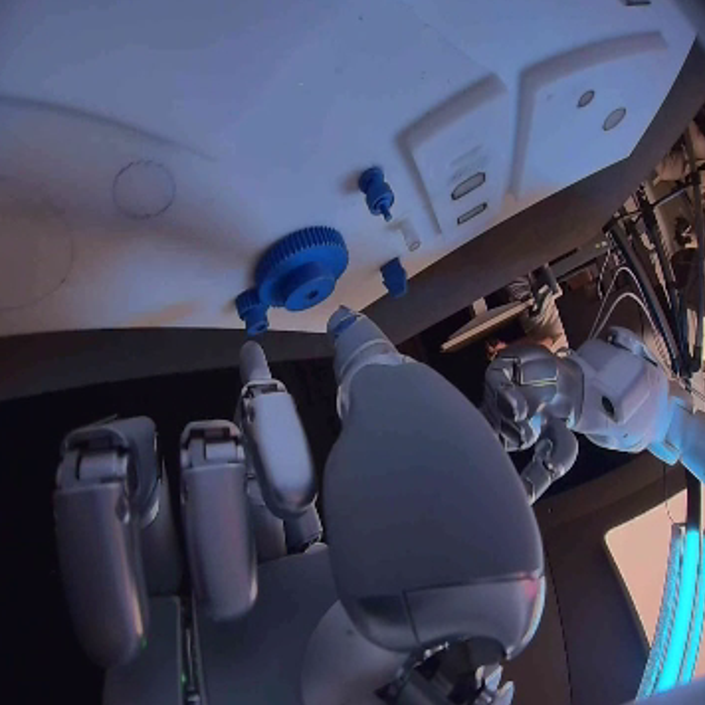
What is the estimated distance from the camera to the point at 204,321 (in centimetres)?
17.3

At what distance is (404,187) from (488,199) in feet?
0.24

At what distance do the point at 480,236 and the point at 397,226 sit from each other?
0.13 metres

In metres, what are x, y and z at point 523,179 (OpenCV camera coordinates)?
(0.121, -0.101, 0.157)

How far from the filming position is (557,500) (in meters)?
2.20

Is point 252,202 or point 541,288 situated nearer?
point 252,202

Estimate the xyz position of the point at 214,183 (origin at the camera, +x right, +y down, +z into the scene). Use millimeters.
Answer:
(-51, -54, 88)

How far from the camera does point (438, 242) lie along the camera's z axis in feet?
0.75

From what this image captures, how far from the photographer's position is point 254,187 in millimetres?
100

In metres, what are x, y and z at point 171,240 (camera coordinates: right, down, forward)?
(-0.078, -0.042, 0.098)

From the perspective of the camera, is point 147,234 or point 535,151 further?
point 535,151

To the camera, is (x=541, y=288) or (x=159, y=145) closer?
(x=159, y=145)

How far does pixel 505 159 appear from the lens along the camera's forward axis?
139 mm

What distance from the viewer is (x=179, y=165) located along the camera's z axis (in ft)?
0.24

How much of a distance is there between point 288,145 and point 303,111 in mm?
13

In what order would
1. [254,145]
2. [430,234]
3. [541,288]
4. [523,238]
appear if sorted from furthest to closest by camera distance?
[541,288] > [523,238] > [430,234] > [254,145]

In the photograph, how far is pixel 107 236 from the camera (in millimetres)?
74

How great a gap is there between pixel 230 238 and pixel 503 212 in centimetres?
22.2

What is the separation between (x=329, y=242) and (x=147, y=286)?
100 mm

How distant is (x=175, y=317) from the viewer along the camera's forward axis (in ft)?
0.49

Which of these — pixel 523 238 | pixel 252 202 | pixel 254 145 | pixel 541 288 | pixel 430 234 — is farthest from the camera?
pixel 541 288

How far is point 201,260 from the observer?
0.12 m

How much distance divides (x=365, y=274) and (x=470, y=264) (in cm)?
18.2
